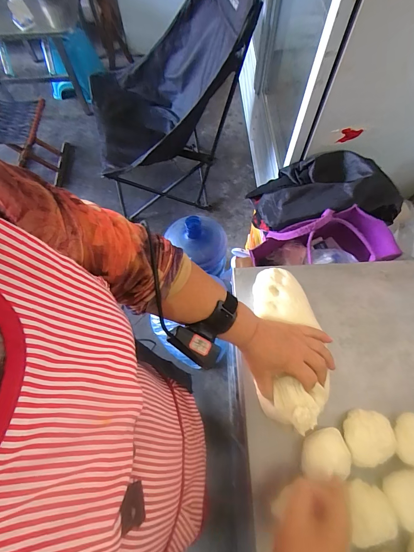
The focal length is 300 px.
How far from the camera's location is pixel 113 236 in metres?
0.31

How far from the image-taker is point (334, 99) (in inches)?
32.83

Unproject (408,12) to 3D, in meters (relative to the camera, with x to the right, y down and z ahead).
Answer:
(0.427, -0.559, 0.626)

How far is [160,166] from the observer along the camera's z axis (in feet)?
5.16

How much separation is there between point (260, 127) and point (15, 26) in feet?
3.99

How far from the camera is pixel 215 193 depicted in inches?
64.46

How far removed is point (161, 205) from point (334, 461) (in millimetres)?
1346

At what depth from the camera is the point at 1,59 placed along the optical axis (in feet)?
5.05

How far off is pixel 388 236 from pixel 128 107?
125.7 centimetres

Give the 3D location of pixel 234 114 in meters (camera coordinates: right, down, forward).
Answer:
(0.168, -0.995, 1.844)

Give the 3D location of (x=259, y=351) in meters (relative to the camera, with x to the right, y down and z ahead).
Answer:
(0.072, 0.104, 0.413)

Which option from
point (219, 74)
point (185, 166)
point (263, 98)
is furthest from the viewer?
point (185, 166)

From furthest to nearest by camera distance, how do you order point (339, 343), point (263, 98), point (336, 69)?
point (263, 98) > point (336, 69) > point (339, 343)

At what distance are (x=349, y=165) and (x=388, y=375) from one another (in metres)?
0.67

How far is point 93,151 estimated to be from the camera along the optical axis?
5.528 ft

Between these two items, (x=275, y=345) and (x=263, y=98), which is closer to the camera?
(x=275, y=345)

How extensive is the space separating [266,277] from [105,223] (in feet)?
0.93

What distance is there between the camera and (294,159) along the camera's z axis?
1037 millimetres

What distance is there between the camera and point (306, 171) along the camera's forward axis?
950mm

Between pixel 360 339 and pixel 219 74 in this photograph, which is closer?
pixel 360 339

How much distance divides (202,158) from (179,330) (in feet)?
3.41

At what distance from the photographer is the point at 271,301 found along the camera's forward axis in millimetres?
476
